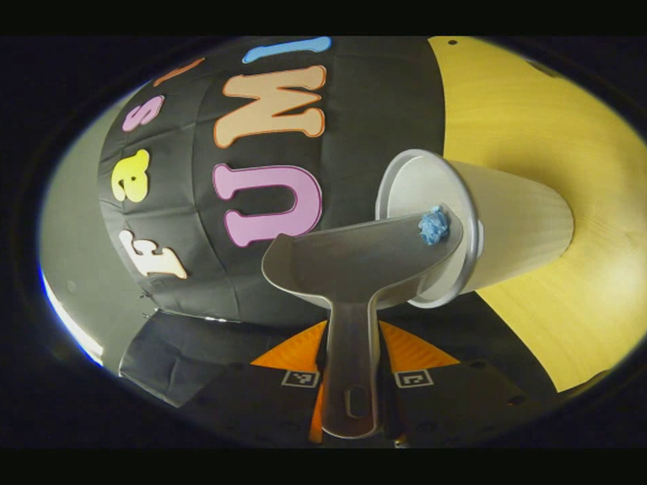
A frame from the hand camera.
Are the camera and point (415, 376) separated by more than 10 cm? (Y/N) N
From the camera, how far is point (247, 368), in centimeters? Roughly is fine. Estimated at 7 cm.
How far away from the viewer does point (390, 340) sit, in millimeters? Roughly 101 mm.
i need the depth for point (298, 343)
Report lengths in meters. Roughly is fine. Approximately 0.10 m.
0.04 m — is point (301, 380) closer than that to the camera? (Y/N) N
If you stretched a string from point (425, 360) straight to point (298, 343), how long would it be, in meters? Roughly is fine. Roughly 0.06 m.
